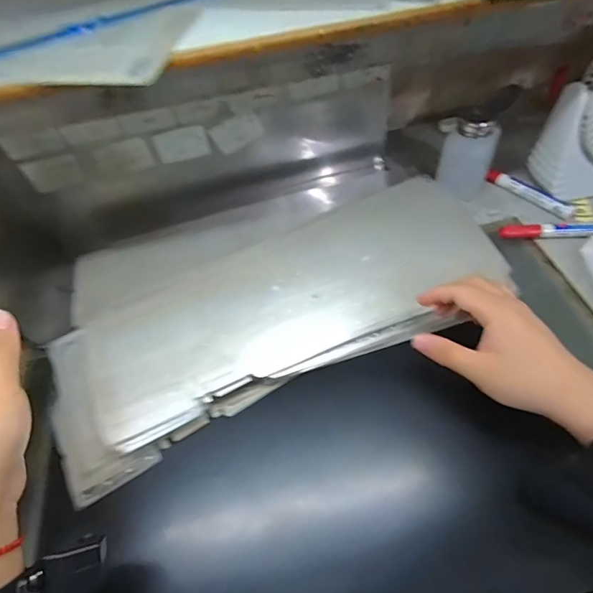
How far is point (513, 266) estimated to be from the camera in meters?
0.476

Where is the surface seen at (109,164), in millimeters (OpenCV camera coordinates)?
(-228, -160, 506)

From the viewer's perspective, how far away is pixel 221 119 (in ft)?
1.626

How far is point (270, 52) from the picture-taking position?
0.979ft

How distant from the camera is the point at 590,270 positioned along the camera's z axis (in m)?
0.456

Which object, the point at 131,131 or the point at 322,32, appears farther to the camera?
the point at 131,131

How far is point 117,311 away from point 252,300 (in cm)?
14.7

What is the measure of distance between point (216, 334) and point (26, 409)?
6.58 inches

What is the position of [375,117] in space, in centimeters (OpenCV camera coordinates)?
(10.6, -24.2, 56.3)

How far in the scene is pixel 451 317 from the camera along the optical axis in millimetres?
398

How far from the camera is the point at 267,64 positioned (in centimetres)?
30.6

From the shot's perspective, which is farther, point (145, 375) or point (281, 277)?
point (281, 277)

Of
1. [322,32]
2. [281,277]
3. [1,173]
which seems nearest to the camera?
[322,32]

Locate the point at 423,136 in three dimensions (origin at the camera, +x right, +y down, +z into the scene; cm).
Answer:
(20.3, -25.7, 66.6)

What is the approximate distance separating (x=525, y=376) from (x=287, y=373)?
19.8 cm

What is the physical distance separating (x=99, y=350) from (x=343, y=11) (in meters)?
0.356

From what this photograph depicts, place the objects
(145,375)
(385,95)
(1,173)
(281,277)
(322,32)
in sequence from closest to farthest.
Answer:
(322,32)
(145,375)
(281,277)
(1,173)
(385,95)

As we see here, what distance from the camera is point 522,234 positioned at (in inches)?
19.36

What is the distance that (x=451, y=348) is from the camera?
345mm

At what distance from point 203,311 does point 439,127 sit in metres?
0.487

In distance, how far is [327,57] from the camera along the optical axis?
1.035 ft

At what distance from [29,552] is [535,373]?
0.415 m
